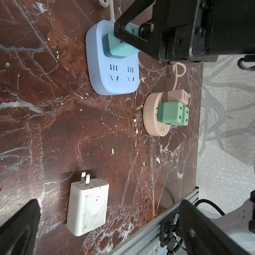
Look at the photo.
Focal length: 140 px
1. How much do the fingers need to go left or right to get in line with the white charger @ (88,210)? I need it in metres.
Approximately 0.030 metres to the left.
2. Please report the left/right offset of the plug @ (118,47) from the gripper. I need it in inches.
Around 0.5 inches to the right.
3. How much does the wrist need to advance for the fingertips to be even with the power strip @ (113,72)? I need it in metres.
0.167 metres from the fingertips.
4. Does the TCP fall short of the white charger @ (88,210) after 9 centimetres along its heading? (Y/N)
N
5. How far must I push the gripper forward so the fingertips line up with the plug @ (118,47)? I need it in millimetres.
Something like 153 millimetres.
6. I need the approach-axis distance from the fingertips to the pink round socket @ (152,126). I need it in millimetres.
Roughly 229 millimetres.
